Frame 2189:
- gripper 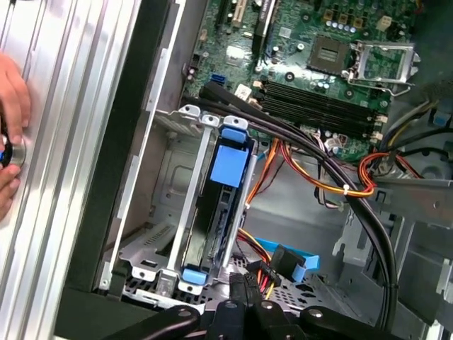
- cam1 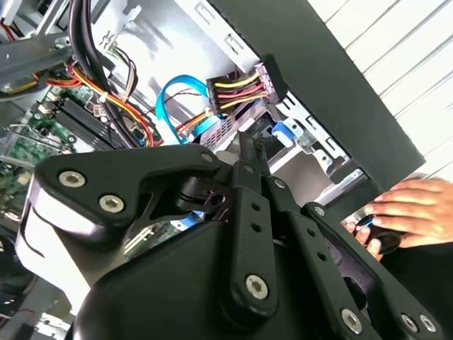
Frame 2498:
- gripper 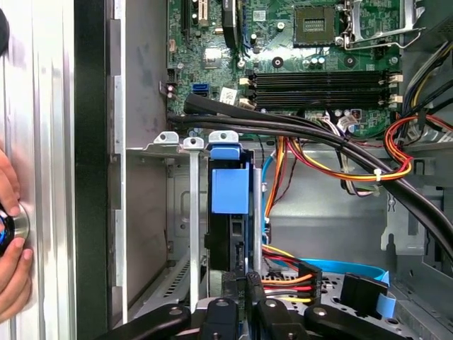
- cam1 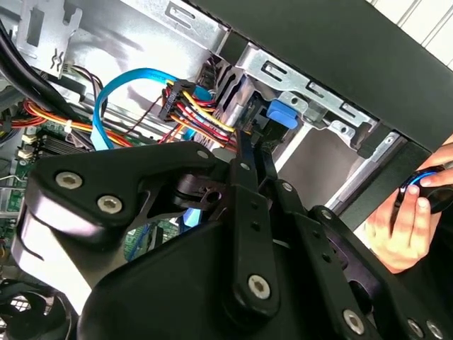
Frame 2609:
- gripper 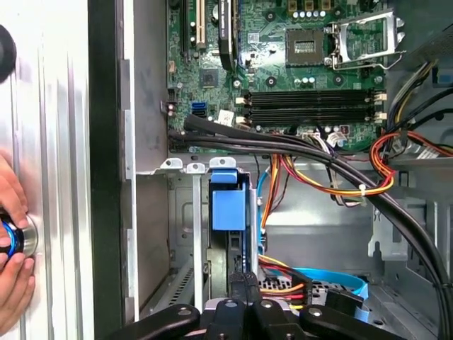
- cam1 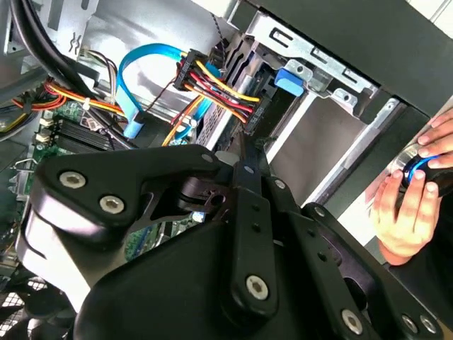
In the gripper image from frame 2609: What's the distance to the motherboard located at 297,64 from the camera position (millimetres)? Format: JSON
{"result_mm": 313}
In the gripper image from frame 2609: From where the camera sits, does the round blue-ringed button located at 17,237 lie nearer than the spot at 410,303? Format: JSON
{"result": false}
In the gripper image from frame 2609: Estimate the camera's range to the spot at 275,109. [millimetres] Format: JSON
{"result_mm": 314}
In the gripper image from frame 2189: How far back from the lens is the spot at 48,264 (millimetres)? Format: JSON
{"result_mm": 362}
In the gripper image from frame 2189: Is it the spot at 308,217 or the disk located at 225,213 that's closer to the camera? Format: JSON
{"result": "disk located at 225,213"}
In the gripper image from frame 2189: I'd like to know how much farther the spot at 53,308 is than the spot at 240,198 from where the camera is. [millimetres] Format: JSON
{"result_mm": 153}
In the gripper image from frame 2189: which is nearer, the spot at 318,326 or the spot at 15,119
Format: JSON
{"result": "spot at 318,326"}
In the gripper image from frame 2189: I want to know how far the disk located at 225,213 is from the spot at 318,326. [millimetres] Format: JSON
{"result_mm": 111}
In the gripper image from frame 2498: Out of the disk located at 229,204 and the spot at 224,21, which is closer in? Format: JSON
{"result": "disk located at 229,204"}
